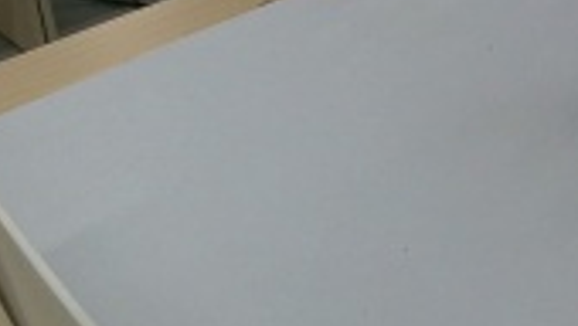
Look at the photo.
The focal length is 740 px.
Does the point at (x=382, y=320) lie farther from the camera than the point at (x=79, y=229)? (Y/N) N.
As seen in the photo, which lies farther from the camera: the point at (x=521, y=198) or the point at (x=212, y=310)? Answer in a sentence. The point at (x=521, y=198) is farther.
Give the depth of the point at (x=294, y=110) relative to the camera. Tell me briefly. Approximately 410 millimeters.
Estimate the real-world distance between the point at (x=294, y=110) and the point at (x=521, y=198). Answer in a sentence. That's roughly 132 millimeters.
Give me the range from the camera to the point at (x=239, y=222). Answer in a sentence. The camera is 333 millimeters from the point at (x=239, y=222).
